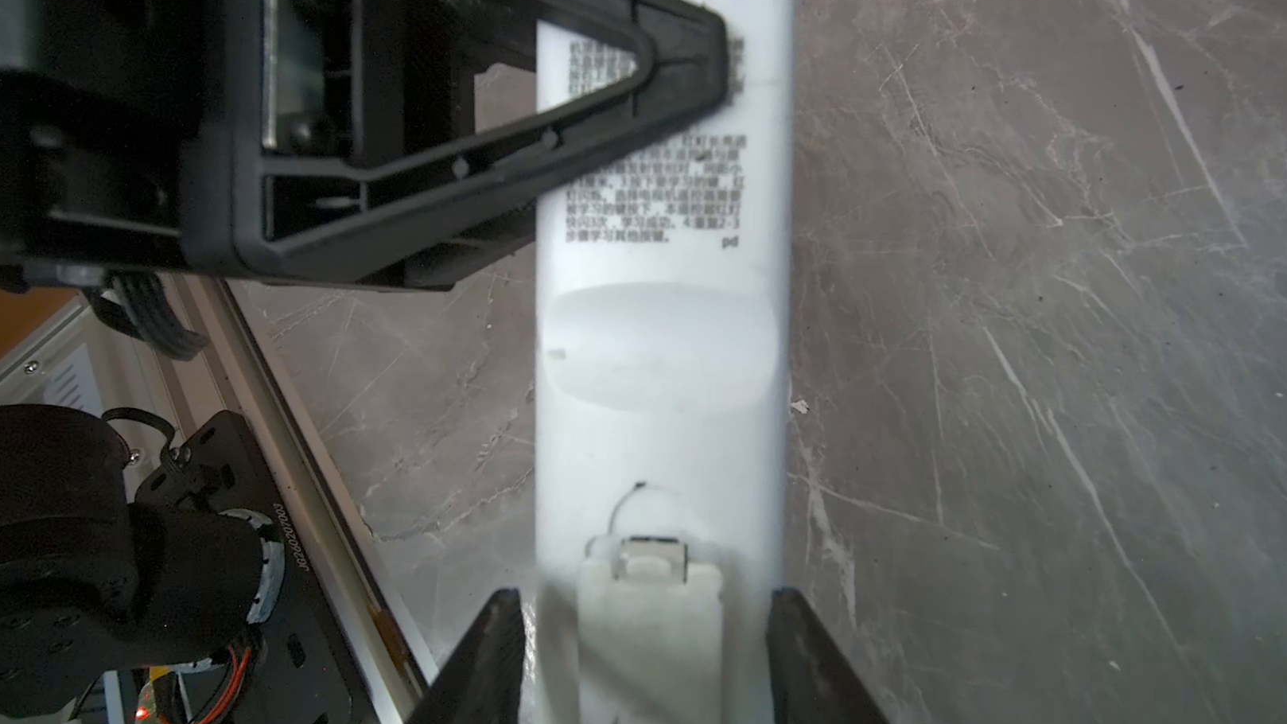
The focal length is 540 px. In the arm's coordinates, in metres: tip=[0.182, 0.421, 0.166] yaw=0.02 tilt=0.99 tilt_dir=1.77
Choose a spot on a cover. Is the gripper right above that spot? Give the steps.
Cover: pixel (649, 642)
Where the gripper would land: (647, 615)
Gap right in the picture ~ 0.002 m
Gap up in the picture ~ -0.004 m
Picture right, in the arm's axes = (cos(yaw), sin(yaw)) = (cos(0.02), sin(0.02)) = (1.000, 0.020)
Picture up, in the arm's axes = (-sin(yaw), cos(yaw)) = (-0.020, 1.000)
Move = gap right * picture right + gap up * picture up = 0.002 * (1.000, 0.020) + (-0.004) * (-0.020, 1.000) = (0.002, -0.004) m
Target = tip + move = (0.182, 0.421) + (0.002, -0.004) = (0.184, 0.417) m
Distance to move = sqrt(0.002**2 + (-0.004)**2) = 0.004 m
Lined up (within 0.02 m)? 0.004 < 0.02, so yes
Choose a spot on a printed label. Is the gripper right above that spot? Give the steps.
Printed label: pixel (653, 195)
Where the gripper would land: (647, 615)
Gap right in the picture ~ 0.009 m
Gap up in the picture ~ 0.062 m
Picture right, in the arm's axes = (cos(yaw), sin(yaw)) = (cos(0.02), sin(0.02)) = (1.000, 0.020)
Picture up, in the arm's axes = (-sin(yaw), cos(yaw)) = (-0.020, 1.000)
Move = gap right * picture right + gap up * picture up = 0.009 * (1.000, 0.020) + 0.062 * (-0.020, 1.000) = (0.008, 0.062) m
Target = tip + move = (0.182, 0.421) + (0.008, 0.062) = (0.190, 0.483) m
Distance to move = sqrt(0.008**2 + 0.062**2) = 0.063 m
Lined up (within 0.02 m)? 0.063 >= 0.02, so no
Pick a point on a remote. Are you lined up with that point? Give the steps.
Remote: pixel (661, 386)
Where the gripper would land: (647, 615)
Gap right in the picture ~ 0.007 m
Gap up in the picture ~ 0.034 m
Picture right, in the arm's axes = (cos(yaw), sin(yaw)) = (cos(0.02), sin(0.02)) = (1.000, 0.020)
Picture up, in the arm's axes = (-sin(yaw), cos(yaw)) = (-0.020, 1.000)
Move = gap right * picture right + gap up * picture up = 0.007 * (1.000, 0.020) + 0.034 * (-0.020, 1.000) = (0.006, 0.034) m
Target = tip + move = (0.182, 0.421) + (0.006, 0.034) = (0.188, 0.455) m
Distance to move = sqrt(0.006**2 + 0.034**2) = 0.035 m
Lined up (within 0.02 m)? 0.035 >= 0.02, so no
